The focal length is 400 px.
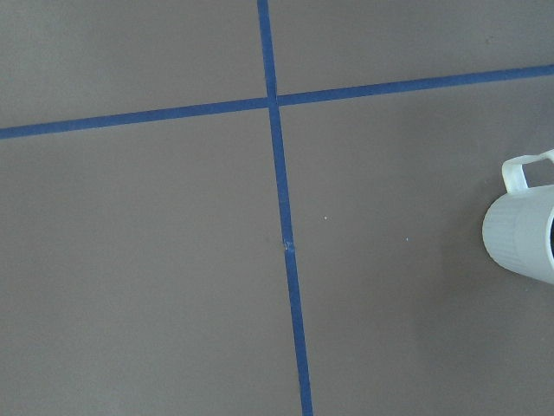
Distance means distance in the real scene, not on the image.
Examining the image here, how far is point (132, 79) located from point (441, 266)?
0.34 m

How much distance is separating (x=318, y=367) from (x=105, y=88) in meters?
0.33

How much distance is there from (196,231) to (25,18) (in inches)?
10.13

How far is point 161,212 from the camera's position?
1.230ft

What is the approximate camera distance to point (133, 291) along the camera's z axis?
1.228ft

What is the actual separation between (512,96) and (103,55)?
385 mm

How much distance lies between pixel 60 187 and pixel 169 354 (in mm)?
186

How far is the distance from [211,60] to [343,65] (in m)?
0.12

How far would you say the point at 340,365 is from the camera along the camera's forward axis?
14.73 inches

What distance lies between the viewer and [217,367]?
374mm

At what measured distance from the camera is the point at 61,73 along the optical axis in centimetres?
37.6

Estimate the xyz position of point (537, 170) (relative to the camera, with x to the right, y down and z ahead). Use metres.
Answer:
(0.243, -0.037, 0.376)

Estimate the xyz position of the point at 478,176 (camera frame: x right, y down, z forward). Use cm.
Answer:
(18.7, -3.2, 37.5)

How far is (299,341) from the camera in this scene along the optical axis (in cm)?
37.4

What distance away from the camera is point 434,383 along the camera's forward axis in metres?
0.37

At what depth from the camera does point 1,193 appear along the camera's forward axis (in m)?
0.38

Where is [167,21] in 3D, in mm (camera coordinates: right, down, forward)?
(-103, -176, 375)

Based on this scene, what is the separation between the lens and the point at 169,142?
37.5cm
